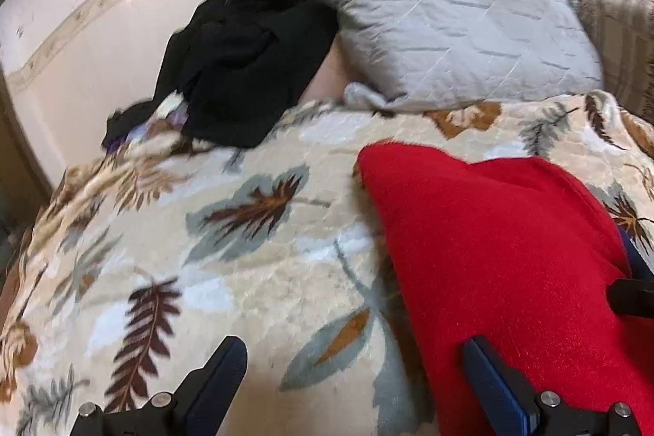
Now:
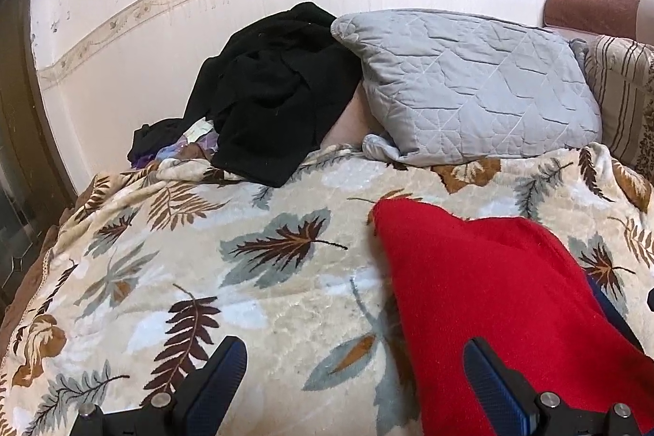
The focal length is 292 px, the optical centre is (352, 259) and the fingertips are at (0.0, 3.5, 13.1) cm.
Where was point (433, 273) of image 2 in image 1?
[436, 226]
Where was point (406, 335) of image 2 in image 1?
[408, 308]
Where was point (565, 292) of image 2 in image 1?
[596, 244]
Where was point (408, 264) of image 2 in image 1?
[404, 218]
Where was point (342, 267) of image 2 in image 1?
[324, 227]
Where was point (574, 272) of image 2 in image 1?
[602, 220]
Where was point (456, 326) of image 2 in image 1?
[471, 291]
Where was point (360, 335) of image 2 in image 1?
[350, 312]
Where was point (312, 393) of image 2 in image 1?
[292, 392]
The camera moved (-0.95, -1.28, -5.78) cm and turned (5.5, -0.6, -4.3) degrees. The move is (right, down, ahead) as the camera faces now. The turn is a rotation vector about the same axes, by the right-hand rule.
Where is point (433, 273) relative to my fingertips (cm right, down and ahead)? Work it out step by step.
Match in image 1: (436, 226)
Lens distortion: too large to triangulate
Depth ~ 21.0 cm
Right of the camera ~ 6.0 cm
Down from the camera ~ 1.0 cm
Offset = (right, down, depth) - fingertips = (6.0, 1.0, 21.0) - (0.0, 3.5, 13.1) = (6.0, -2.5, 7.9) cm
Between the fingers? no
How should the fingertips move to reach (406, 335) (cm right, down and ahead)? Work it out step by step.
Match in image 1: (408, 308)
Lens distortion: small
Without the rotation = (408, 308) rotated by (-5.5, 0.6, 4.3) degrees = (407, 342)
Disparity in y = 342 - 335 = 7 px, too small to triangulate
Depth ~ 20.2 cm
Right of the camera ~ 3.8 cm
Down from the camera ~ 5.5 cm
Offset = (right, down, depth) - fingertips = (3.8, 5.5, 20.2) - (0.0, 3.5, 13.1) = (3.8, 2.0, 7.1) cm
Between the fingers? no
